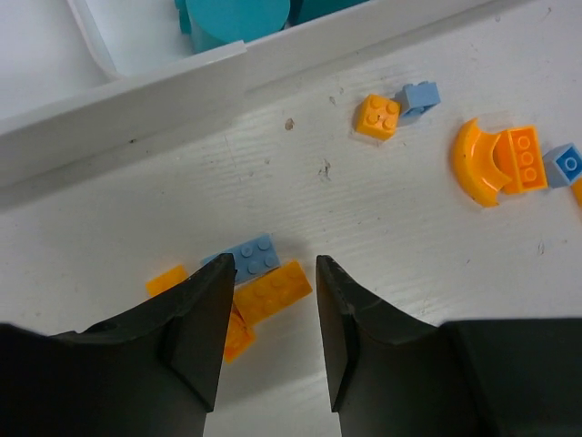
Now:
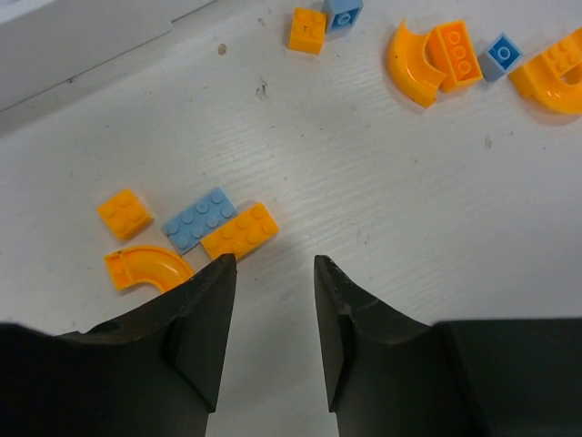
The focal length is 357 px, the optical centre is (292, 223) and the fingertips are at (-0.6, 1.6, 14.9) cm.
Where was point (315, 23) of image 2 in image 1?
[388, 112]
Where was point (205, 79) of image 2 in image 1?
[268, 153]
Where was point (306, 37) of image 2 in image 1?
[378, 126]
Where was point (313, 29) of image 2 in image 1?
[386, 119]
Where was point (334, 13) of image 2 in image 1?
[409, 106]
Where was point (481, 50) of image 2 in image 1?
[548, 157]
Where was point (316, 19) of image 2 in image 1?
[390, 109]
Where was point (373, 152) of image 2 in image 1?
[427, 248]
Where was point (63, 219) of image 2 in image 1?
[106, 285]
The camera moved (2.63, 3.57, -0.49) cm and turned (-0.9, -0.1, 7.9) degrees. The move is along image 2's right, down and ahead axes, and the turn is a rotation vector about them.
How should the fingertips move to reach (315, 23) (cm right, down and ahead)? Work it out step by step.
In image 1: (388, 112)
Lens distortion: small
Without the rotation = (388, 112) rotated by (0.9, 0.1, -7.9) degrees = (373, 94)
Parallax in y = 94 - 23 = 71 px
Pixels from centre = 94 - 223 = -129 px
Depth = (focal length * move down - pixels from centre * move ahead) / parallax = (357 * 3.57 - (-129) * (-0.49)) / 71 = (1274.49 - 63.21) / 71 = 1211.28 / 71 = 17.1 cm
Right of the camera = (x - centre x) * depth / focal length = (315 - 292) * 17.1 / 357 = 1.1 cm
Down from the camera = (y - centre y) * depth / focal length = (23 - 223) * 17.1 / 357 = -9.6 cm
Offset = (right, down, depth) - fingertips = (1.1, -9.6, 17.1) - (-0.6, 1.6, 14.9) = (1.7, -11.2, 2.2) cm
Between the fingers? no
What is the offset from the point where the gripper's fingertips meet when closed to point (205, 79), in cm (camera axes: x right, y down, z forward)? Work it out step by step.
In image 1: (268, 153)
Lens distortion: small
Without the rotation = (268, 153) rotated by (0.9, 0.1, -7.9) degrees = (259, 151)
Parallax in y = 151 - 79 = 72 px
Pixels from centre = 151 - 223 = -72 px
Depth = (focal length * move down - pixels from centre * move ahead) / parallax = (357 * 3.57 - (-72) * (-0.49)) / 72 = (1274.49 - 35.28) / 72 = 1239.21 / 72 = 17.2 cm
Right of the camera = (x - centre x) * depth / focal length = (205 - 292) * 17.2 / 357 = -4.2 cm
Down from the camera = (y - centre y) * depth / focal length = (79 - 223) * 17.2 / 357 = -6.9 cm
Offset = (right, down, depth) - fingertips = (-4.2, -6.9, 17.2) - (-0.6, 1.6, 14.9) = (-3.6, -8.5, 2.3) cm
Between the fingers? no
